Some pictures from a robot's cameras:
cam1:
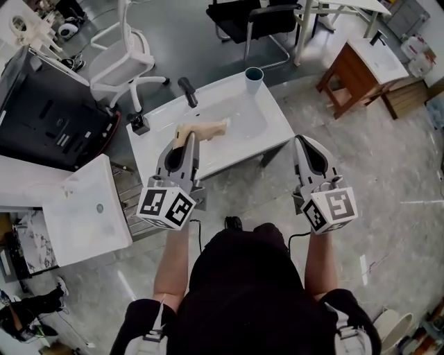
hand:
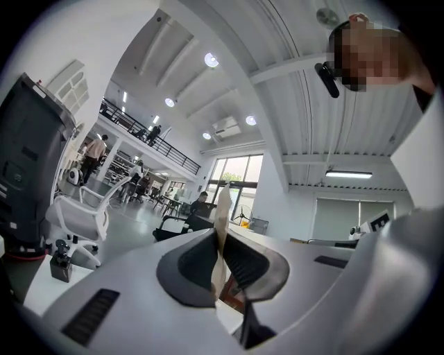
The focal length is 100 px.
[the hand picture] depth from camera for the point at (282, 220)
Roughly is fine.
3.2 m.
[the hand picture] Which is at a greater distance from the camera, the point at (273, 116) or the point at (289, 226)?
The point at (289, 226).
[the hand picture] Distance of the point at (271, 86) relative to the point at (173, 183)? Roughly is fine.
6.9 m.
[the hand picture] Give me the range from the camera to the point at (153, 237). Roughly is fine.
1.5 m.
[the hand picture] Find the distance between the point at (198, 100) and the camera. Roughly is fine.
4.8 m.
